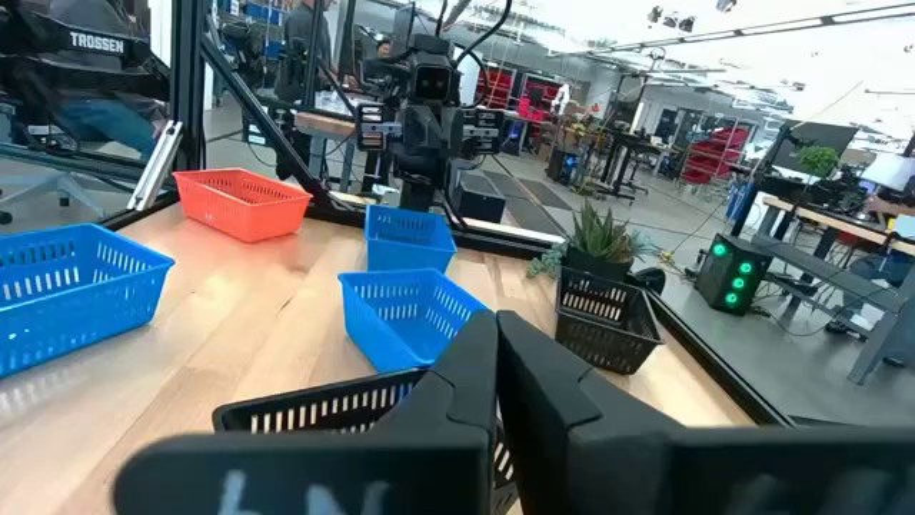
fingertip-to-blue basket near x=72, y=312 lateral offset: Left by 0.282 meters.
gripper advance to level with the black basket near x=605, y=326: 0.316 meters.
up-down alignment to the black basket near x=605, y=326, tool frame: Down by 0.174 meters.
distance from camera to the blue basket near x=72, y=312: 0.325 meters.
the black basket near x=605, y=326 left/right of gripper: Right.
